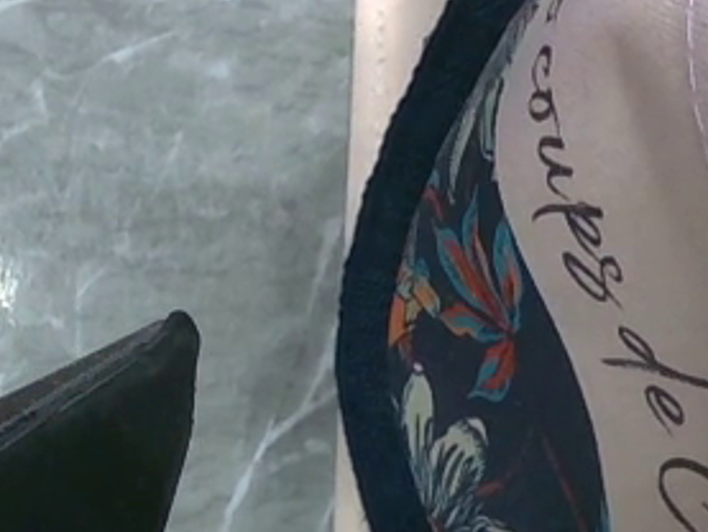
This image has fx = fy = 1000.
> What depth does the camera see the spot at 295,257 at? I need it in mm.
347 millimeters
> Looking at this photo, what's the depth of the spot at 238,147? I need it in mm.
345 millimeters
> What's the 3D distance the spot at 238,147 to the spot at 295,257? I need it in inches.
1.6 inches
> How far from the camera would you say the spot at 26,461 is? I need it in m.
0.106 meters
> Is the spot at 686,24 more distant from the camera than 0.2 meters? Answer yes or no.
No
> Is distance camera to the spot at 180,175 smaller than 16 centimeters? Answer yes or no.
No
